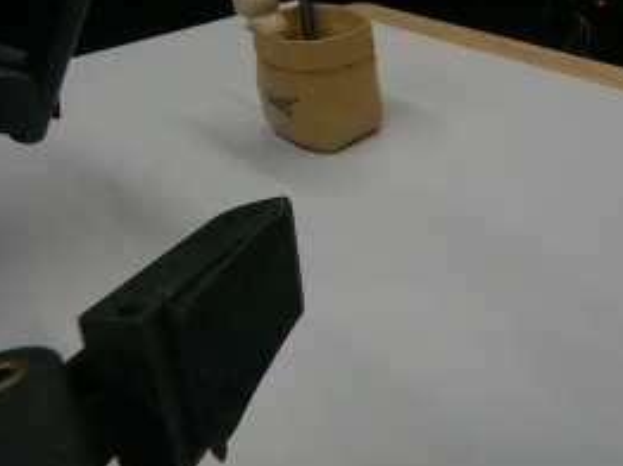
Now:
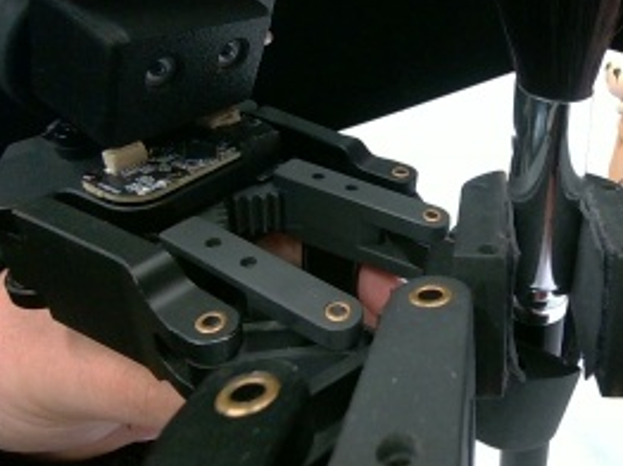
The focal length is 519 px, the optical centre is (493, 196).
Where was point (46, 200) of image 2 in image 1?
out of view
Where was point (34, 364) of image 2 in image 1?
out of view
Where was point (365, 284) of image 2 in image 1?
out of view
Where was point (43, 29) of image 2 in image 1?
out of view
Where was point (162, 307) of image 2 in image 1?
out of view
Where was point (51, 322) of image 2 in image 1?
out of view
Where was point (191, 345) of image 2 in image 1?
out of view
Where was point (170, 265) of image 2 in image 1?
out of view
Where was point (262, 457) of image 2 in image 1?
on the gripper
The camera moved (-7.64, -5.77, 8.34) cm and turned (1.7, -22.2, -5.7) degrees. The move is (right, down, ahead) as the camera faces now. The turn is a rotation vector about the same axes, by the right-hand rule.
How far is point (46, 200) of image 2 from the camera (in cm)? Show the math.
In image 1: out of view, so can't triangulate
Depth by eye ≈ 10.6 cm
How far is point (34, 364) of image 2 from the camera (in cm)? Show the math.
In image 1: out of view, so can't triangulate
Depth by eye ≈ 12.1 cm
